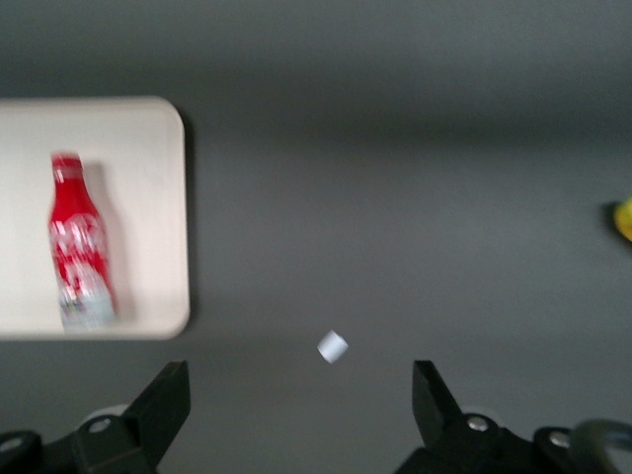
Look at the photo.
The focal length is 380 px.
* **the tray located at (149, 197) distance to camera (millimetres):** 443
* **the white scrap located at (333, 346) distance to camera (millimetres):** 439
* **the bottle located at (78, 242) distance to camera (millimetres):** 405
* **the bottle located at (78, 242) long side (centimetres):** 18.8
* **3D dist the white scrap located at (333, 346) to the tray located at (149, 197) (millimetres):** 275
